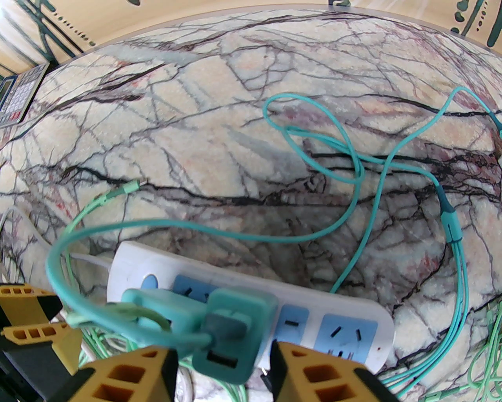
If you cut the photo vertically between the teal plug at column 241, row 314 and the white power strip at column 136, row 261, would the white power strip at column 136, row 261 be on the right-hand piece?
No
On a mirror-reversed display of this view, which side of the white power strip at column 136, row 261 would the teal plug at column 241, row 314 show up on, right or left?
Left
